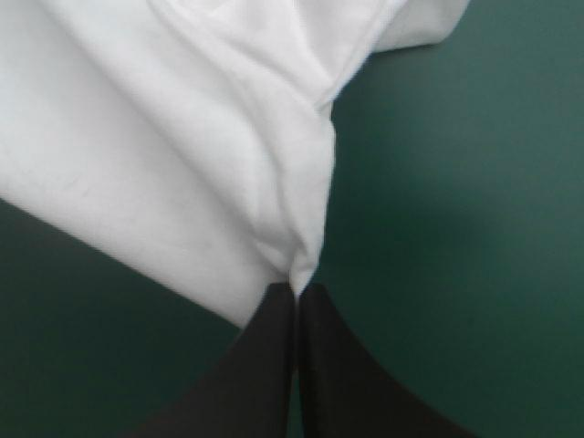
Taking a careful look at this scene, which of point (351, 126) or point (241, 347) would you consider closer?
point (241, 347)

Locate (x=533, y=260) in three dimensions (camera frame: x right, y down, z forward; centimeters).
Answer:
(8.2, 2.1, 15.4)

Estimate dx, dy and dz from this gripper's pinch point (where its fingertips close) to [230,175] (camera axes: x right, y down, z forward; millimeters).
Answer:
(-19, -39, 8)

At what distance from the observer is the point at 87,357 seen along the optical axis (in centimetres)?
18.2

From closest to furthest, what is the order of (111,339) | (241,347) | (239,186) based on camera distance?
(241,347)
(239,186)
(111,339)

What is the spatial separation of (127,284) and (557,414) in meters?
0.162

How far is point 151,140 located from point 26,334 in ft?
0.341

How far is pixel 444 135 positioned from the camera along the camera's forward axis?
0.152 meters

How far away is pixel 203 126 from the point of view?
0.425 feet

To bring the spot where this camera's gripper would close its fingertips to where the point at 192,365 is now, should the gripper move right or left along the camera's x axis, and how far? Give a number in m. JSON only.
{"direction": "left", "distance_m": 0.039}

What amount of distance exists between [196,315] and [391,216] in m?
0.080

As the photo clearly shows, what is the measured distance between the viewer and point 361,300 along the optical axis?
0.166 m

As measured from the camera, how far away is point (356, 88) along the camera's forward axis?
0.504 feet

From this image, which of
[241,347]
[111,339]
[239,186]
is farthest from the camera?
[111,339]

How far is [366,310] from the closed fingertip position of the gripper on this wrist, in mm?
52

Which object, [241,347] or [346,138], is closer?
[241,347]

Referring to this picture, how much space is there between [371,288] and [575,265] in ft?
0.221

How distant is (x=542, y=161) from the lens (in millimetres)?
148

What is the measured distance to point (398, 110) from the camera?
6.02 inches

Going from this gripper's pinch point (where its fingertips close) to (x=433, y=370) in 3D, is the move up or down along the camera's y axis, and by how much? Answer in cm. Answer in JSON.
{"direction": "down", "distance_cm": 3.1}

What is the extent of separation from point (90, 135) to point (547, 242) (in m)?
0.155

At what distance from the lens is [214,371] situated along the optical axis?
0.254ft

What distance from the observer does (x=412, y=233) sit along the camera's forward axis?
0.521 feet

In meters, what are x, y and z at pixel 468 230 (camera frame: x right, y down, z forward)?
(0.061, 0.011, 0.156)

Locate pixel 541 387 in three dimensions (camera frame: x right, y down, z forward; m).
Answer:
(0.088, 0.067, 0.160)

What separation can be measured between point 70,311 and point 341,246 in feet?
0.360
